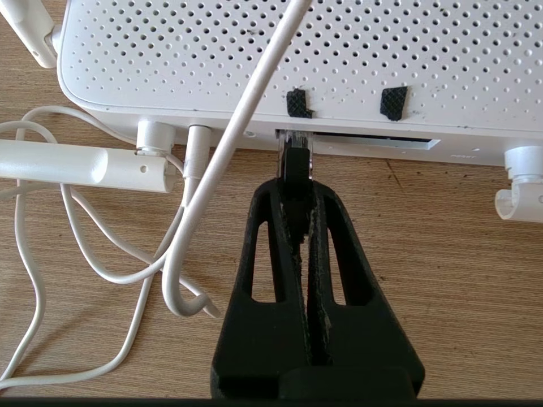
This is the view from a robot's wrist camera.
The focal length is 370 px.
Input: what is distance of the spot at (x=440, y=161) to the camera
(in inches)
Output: 6.3 in
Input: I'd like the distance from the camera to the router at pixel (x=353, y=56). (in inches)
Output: 5.3 in
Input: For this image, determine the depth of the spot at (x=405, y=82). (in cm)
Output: 13.3 cm
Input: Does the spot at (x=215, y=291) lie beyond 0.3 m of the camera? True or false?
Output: false
